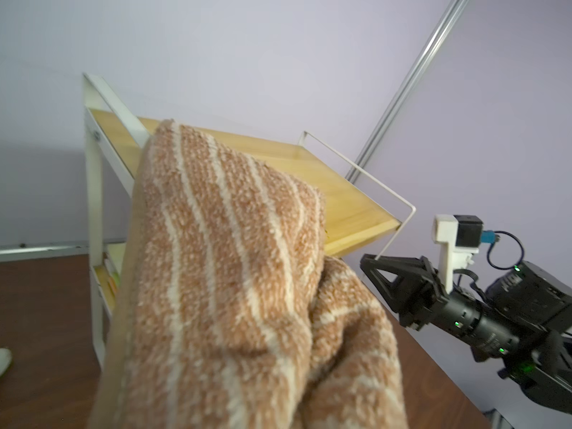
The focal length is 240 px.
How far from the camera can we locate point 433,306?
0.983ft

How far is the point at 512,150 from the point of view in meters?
0.59

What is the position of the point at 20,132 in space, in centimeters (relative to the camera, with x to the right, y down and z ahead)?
(-39.5, -11.4, 35.2)

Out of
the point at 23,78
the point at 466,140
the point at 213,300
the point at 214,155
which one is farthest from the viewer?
the point at 466,140

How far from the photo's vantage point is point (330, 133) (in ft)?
2.38

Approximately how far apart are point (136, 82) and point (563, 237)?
0.90 meters

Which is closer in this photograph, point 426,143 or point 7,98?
point 7,98

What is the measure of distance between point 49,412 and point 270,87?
61.1cm

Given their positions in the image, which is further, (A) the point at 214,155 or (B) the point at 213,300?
(A) the point at 214,155

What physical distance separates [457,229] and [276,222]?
306 mm

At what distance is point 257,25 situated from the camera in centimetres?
44.7

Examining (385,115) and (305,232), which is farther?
(385,115)

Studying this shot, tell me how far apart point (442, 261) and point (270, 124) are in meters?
0.45

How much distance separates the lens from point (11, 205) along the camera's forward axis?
394mm

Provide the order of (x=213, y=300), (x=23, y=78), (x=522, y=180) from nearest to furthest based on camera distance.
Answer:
1. (x=213, y=300)
2. (x=23, y=78)
3. (x=522, y=180)

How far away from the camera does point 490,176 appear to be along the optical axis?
0.62 m

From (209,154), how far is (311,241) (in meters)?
0.05

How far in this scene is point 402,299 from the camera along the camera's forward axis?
33.0 cm

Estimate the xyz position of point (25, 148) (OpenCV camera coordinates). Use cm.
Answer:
(-40.2, -9.6, 36.5)

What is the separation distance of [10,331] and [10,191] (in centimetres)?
20.7

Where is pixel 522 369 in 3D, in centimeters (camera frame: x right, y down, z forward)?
(28.2, 17.2, 28.5)

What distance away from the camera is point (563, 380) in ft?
0.87

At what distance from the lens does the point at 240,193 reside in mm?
77
